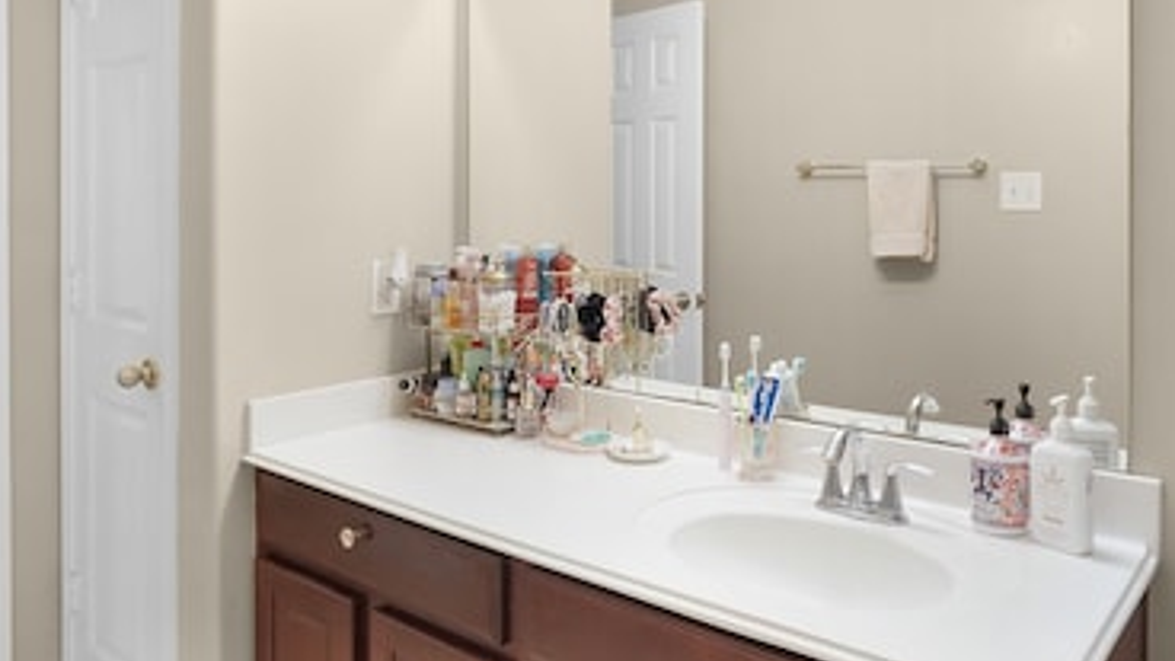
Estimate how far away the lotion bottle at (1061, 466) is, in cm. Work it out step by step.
Edge pixels: (1061, 396), (1061, 552)
Actual size ≈ 22.4 cm
Apparent size = 552 - 396 = 156 px
Focal length ≈ 990 px
Depth = focal length · actual size / apparent size = 990 · 22.4 / 156 = 142.2 cm
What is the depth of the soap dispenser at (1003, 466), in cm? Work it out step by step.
Edge pixels: (999, 398), (999, 533)
Actual size ≈ 20.3 cm
Apparent size = 533 - 398 = 135 px
Depth = focal length · actual size / apparent size = 990 · 20.3 / 135 = 148.9 cm
